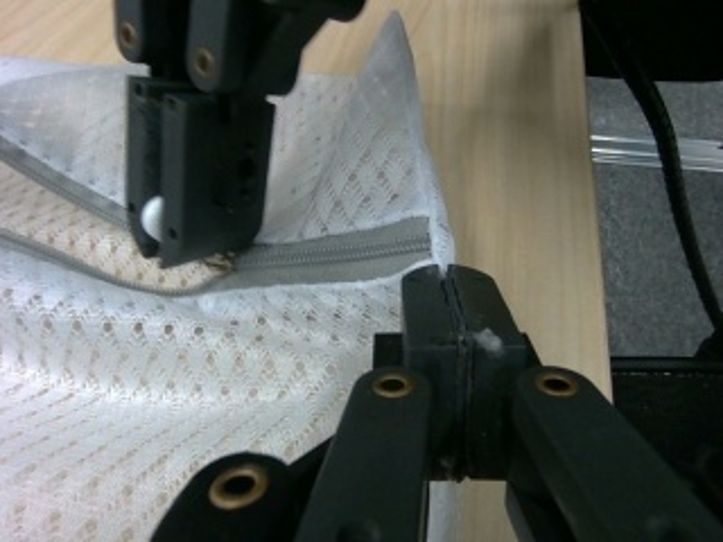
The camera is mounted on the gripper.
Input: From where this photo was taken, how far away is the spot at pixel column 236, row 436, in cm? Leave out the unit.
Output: 9.7
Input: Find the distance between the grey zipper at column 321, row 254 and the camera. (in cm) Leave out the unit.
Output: 14.1
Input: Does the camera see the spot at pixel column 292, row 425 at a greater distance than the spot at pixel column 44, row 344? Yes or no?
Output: no
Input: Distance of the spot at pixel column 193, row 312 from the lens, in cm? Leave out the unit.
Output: 13.1
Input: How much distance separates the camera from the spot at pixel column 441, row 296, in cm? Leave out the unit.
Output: 8.8
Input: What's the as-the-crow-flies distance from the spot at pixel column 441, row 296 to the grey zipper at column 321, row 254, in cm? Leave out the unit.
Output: 5.9
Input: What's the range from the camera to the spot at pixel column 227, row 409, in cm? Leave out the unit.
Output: 10.2
